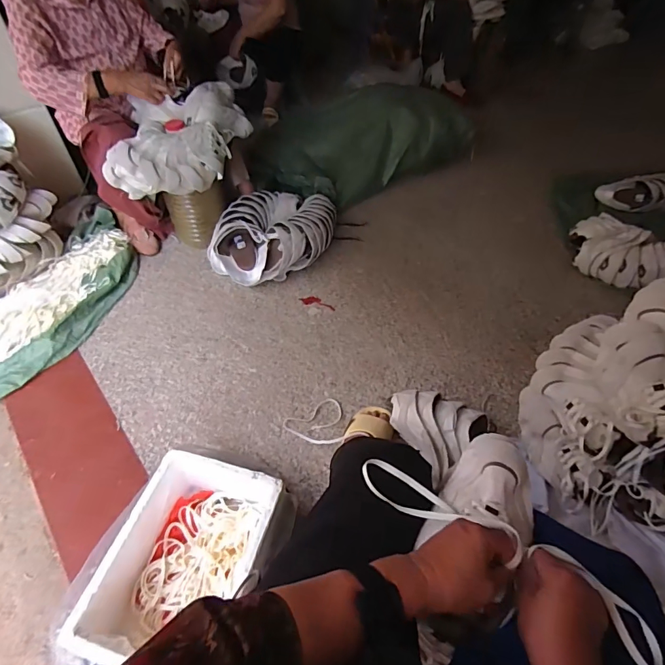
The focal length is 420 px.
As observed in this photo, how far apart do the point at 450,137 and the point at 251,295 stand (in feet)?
3.645

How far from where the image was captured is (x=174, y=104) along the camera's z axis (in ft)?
4.304

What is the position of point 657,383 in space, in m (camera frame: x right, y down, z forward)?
(0.531, 0.083, 0.689)

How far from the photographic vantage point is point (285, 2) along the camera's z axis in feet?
6.397

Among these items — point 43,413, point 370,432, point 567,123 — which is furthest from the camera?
point 567,123

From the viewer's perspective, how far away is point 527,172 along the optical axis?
1.817 meters

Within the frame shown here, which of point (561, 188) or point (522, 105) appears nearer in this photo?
point (561, 188)

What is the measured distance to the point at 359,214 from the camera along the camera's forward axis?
169.1cm

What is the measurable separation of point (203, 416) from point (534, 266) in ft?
3.834

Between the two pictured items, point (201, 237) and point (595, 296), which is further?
point (201, 237)

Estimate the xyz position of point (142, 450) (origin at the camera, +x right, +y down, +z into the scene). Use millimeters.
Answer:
(-461, 286, 1023)

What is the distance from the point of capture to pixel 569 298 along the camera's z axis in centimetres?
132.6

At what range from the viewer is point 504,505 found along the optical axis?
49.7cm

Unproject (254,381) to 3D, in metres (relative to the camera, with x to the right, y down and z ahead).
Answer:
(-0.213, 0.135, 1.149)

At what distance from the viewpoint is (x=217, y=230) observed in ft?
4.655

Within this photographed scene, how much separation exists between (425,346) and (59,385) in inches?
40.51

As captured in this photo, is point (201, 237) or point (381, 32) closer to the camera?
point (201, 237)

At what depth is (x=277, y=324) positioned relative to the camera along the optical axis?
1286 millimetres

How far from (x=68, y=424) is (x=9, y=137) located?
0.934m

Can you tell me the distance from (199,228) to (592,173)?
1624mm

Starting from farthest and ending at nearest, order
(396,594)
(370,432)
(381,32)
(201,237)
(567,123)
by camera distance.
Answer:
(381,32) > (567,123) > (201,237) > (370,432) > (396,594)

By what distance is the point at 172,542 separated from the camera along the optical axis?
836 mm

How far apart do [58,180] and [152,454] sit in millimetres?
1098
